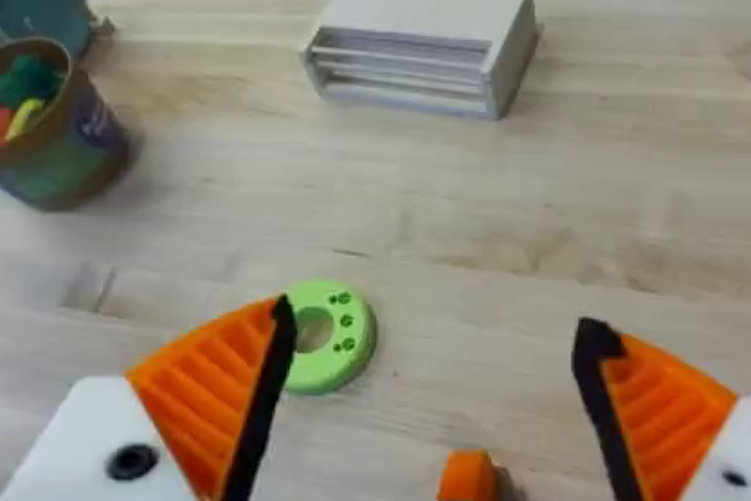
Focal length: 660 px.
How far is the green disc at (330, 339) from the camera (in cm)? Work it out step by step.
Actual size ≈ 8.2 cm
Edges: (329, 390), (332, 282)
Apparent size = sqrt((332 - 329)^2 + (390 - 282)^2) = 108 px
Distance = focal length * actual size / apparent size = 660 * 8.2 / 108 = 50.1 cm
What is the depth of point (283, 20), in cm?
69.5
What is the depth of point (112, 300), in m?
0.562
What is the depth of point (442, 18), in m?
0.562
